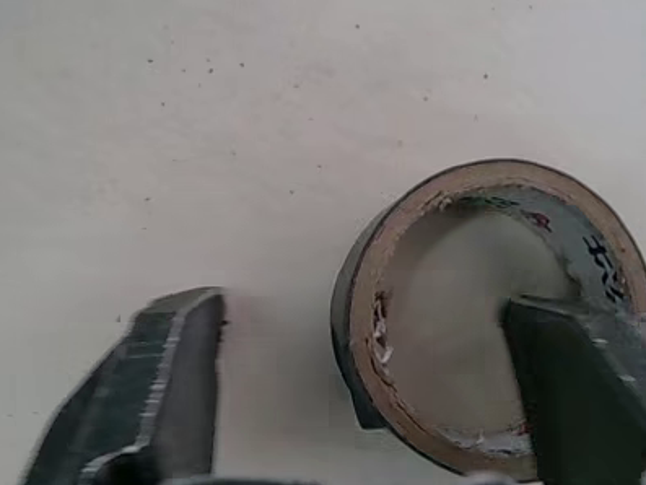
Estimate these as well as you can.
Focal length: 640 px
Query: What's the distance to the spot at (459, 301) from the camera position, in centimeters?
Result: 11.4 centimeters
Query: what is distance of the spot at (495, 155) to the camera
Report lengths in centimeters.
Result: 12.2 centimeters
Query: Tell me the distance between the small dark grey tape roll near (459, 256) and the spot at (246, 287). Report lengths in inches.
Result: 1.5 inches
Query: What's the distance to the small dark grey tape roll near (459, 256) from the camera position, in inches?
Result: 4.5 inches
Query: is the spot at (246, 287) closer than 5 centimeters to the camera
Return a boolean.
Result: false
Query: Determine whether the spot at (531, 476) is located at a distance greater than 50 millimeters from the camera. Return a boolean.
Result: true
